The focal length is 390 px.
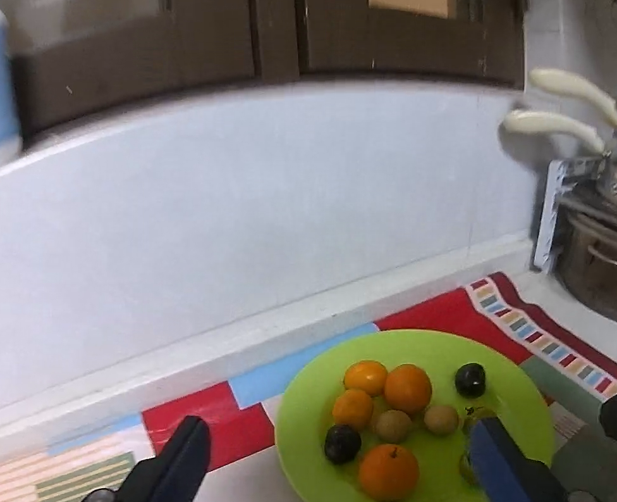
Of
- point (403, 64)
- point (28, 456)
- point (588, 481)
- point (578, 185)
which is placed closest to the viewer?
point (588, 481)

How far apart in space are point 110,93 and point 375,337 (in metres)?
0.332

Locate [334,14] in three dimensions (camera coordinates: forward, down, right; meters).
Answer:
(0.339, -0.241, 0.020)

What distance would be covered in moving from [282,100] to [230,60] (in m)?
0.082

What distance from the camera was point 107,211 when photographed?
0.258m

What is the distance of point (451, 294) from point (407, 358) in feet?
0.389

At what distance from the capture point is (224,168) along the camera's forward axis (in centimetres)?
28.9

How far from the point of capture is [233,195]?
300 mm

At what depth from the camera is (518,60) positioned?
1.518 ft

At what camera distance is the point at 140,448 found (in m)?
0.273

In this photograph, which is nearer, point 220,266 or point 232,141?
point 232,141

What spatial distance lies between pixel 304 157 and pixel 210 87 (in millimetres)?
112

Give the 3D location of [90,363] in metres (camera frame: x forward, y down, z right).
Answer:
(0.284, 0.087, -0.188)

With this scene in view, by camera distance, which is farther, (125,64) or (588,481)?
(125,64)

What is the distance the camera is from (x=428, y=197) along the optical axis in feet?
1.275

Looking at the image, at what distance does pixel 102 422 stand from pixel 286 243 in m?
0.228

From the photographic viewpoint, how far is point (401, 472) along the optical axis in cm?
20.8

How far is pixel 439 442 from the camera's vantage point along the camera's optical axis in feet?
0.839

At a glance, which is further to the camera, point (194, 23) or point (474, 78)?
point (474, 78)

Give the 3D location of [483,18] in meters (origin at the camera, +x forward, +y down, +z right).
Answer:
(0.414, -0.322, 0.219)

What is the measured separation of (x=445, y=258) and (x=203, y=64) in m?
0.328

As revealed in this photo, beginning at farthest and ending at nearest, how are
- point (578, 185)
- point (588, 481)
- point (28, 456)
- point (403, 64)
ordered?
point (578, 185), point (403, 64), point (28, 456), point (588, 481)

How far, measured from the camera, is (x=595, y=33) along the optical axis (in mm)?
389
